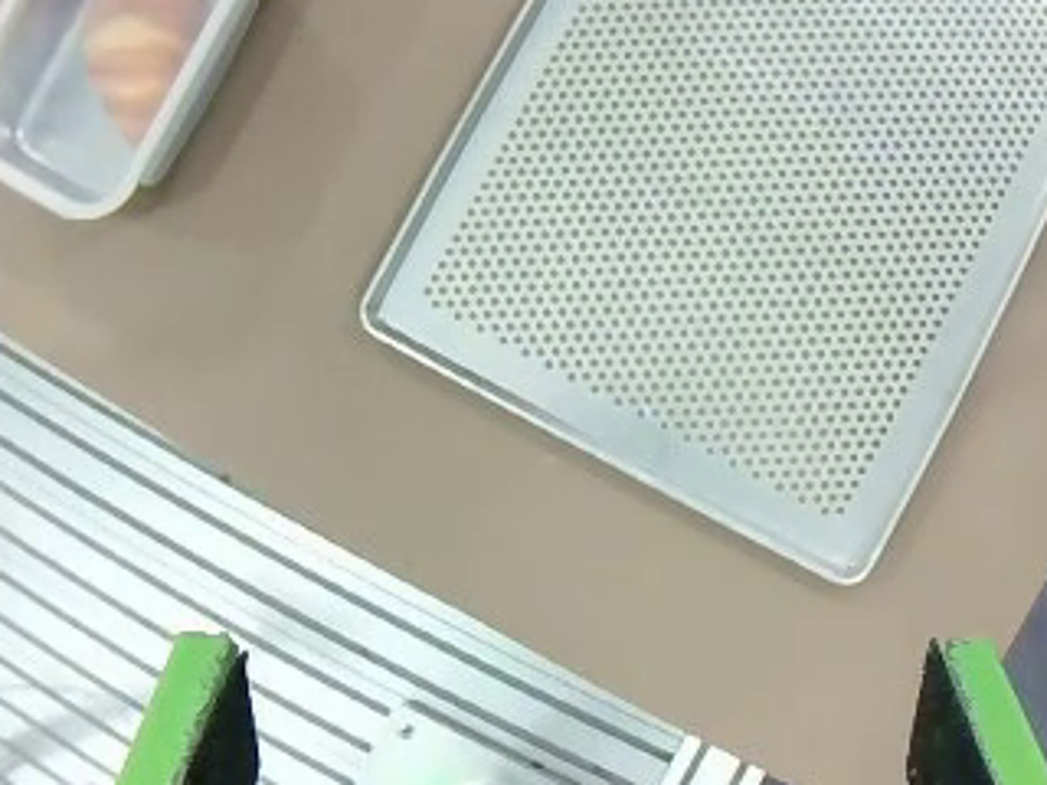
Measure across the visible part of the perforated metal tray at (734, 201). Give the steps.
Actual size ≈ 30.6 cm
Edges: (522, 12), (1016, 274)
Size in pixels = √((1016 - 522)² + (274 - 12)²) = 559 px
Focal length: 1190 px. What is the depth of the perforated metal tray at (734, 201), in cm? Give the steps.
Distance from the camera = focal length × actual size / size in pixels = 1190 × 30.6 / 559 = 65.1 cm
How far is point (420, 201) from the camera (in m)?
0.630
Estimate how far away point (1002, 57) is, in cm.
62.9
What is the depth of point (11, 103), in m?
0.631
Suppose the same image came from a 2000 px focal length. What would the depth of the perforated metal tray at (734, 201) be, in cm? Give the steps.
Distance from the camera = focal length × actual size / size in pixels = 2000 × 30.6 / 559 = 109.5 cm
